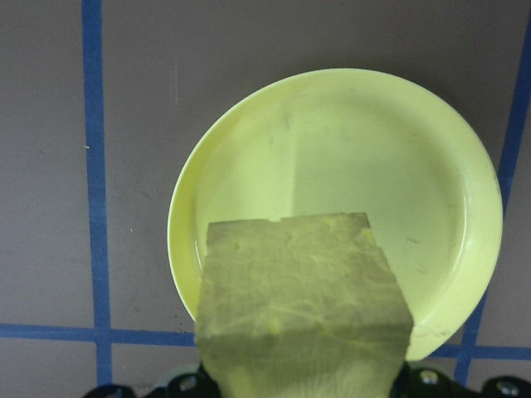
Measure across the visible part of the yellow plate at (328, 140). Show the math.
Real span ≈ 18.3 cm
Edges: (181, 174), (501, 236)
Apparent span = sqrt((501 - 181)^2 + (236 - 174)^2) = 326 px
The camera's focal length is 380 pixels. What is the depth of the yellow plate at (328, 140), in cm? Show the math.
Depth = focal length * real span / apparent span = 380 * 18.3 / 326 = 21.3 cm
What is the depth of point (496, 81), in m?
0.213
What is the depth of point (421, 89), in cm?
19.6
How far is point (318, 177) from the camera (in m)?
0.220
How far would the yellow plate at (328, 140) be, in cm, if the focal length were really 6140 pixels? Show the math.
Depth = focal length * real span / apparent span = 6140 * 18.3 / 326 = 344.7 cm
